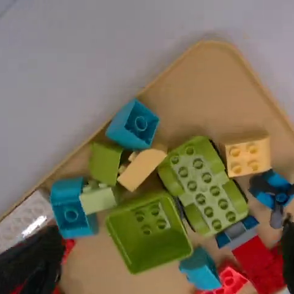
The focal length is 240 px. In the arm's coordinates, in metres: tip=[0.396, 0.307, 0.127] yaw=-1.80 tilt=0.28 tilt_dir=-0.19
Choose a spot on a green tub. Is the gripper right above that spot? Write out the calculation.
Green tub: at (147, 232)
Going straight down, the gripper lands at: (172, 162)
Offset right in the image ≈ -0.024 m
Offset up in the image ≈ -0.068 m
Image right, in the arm's axes = (cos(yaw), sin(yaw)) = (cos(-1.80), sin(-1.80)) = (-0.227, -0.974)
Image up, in the arm's axes = (-sin(yaw), cos(yaw)) = (0.974, -0.227)
Move = offset right × image right + offset up × image up = -0.024 × (-0.227, -0.974) + (-0.068) × (0.974, -0.227) = (-0.061, 0.039) m
Goal = tip + move = (0.396, 0.307) + (-0.061, 0.039) = (0.335, 0.346) m
Length of the move = √((-0.061)² + 0.039²) = 0.072 m
Lined up (within 0.02 m)? 0.072 ≥ 0.02, so no
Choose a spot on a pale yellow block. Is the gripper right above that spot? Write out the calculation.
Pale yellow block: at (247, 156)
Going straight down, the gripper lands at: (172, 162)
Offset right in the image ≈ 0.071 m
Offset up in the image ≈ 0.004 m
Image right, in the arm's axes = (cos(yaw), sin(yaw)) = (cos(-1.80), sin(-1.80)) = (-0.227, -0.974)
Image up, in the arm's axes = (-sin(yaw), cos(yaw)) = (0.974, -0.227)
Move = offset right × image right + offset up × image up = 0.071 × (-0.227, -0.974) + 0.004 × (0.974, -0.227) = (-0.012, -0.070) m
Goal = tip + move = (0.396, 0.307) + (-0.012, -0.070) = (0.384, 0.237) m
Length of the move = √((-0.012)² + (-0.070)²) = 0.071 m
Lined up (within 0.02 m)? 0.071 ≥ 0.02, so no
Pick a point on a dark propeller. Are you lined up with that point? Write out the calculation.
Dark propeller: at (280, 196)
Going straight down, the gripper lands at: (172, 162)
Offset right in the image ≈ 0.103 m
Offset up in the image ≈ -0.033 m
Image right, in the arm's axes = (cos(yaw), sin(yaw)) = (cos(-1.80), sin(-1.80)) = (-0.227, -0.974)
Image up, in the arm's axes = (-sin(yaw), cos(yaw)) = (0.974, -0.227)
Move = offset right × image right + offset up × image up = 0.103 × (-0.227, -0.974) + (-0.033) × (0.974, -0.227) = (-0.056, -0.093) m
Goal = tip + move = (0.396, 0.307) + (-0.056, -0.093) = (0.340, 0.214) m
Length of the move = √((-0.056)² + (-0.093)²) = 0.109 m
Lined up (within 0.02 m)? 0.109 ≥ 0.02, so no
